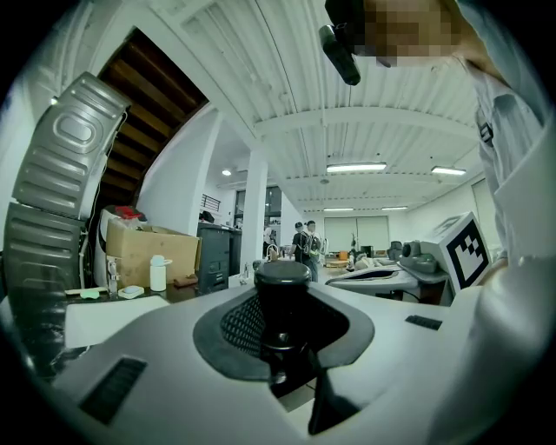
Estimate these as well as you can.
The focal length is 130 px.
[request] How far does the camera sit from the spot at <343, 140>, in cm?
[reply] ~196.1cm.
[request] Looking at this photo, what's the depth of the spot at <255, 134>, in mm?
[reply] ~1758mm.
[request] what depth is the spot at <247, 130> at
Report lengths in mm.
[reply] ~1620mm.
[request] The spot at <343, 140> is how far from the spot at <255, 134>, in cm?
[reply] ~150.3cm.
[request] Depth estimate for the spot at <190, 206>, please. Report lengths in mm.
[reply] ~1043mm.
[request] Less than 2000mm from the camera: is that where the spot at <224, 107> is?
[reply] Yes.
